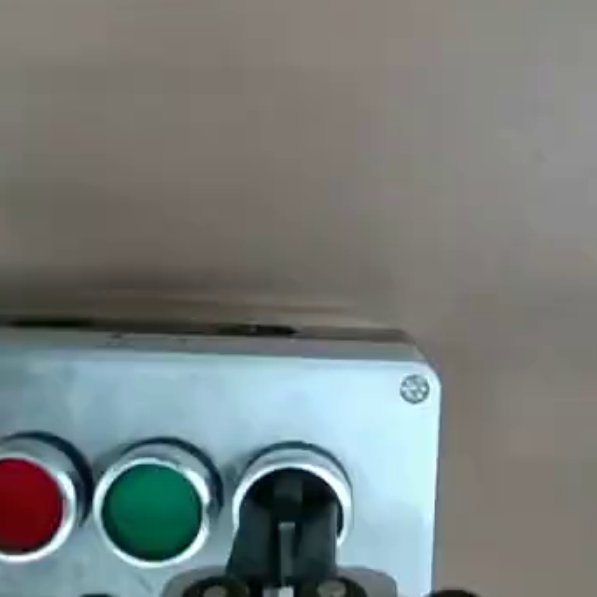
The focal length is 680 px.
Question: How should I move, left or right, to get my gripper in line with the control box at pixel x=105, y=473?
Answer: Left, no doubt.

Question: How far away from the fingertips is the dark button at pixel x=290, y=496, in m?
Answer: 0.009 m.

